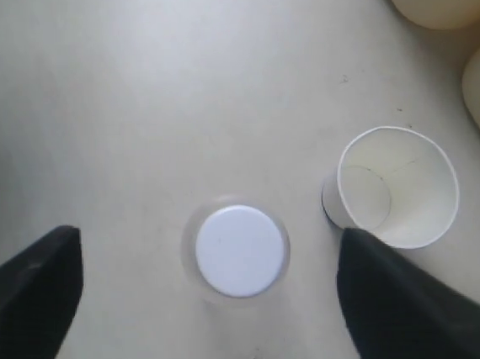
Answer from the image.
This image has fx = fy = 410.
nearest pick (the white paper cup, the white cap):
the white cap
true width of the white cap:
3.8 cm
